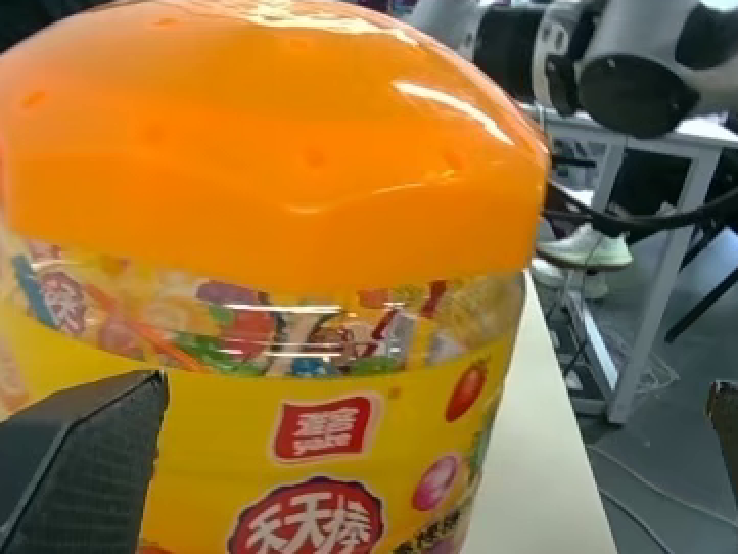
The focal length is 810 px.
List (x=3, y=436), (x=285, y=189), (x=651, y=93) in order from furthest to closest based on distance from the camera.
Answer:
(x=651, y=93) → (x=285, y=189) → (x=3, y=436)

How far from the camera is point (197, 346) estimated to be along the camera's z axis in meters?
0.127

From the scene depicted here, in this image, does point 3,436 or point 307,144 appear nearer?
point 3,436

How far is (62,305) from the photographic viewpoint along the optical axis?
13.1cm

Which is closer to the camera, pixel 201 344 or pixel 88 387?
pixel 88 387

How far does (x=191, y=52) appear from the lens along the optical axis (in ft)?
0.444

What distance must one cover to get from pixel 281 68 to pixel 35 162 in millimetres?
41

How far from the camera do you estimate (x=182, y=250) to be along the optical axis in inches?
4.82

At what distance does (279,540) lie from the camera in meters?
0.145

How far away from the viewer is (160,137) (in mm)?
123

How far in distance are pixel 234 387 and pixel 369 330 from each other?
0.024m

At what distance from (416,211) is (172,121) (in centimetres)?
3.9

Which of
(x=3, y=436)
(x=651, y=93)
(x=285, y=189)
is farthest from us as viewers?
(x=651, y=93)

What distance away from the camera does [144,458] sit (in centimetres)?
9.4

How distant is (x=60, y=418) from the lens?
74mm

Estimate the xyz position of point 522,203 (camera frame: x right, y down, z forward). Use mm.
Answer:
(27, -13, 145)

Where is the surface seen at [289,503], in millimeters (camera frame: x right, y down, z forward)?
(-14, 40, 141)

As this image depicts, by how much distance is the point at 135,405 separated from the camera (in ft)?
0.302

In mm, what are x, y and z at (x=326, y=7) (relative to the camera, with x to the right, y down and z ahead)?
(-8, -54, 167)

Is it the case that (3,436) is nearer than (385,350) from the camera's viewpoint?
Yes

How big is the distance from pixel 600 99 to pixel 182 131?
362 mm

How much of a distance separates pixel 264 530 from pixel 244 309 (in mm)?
44
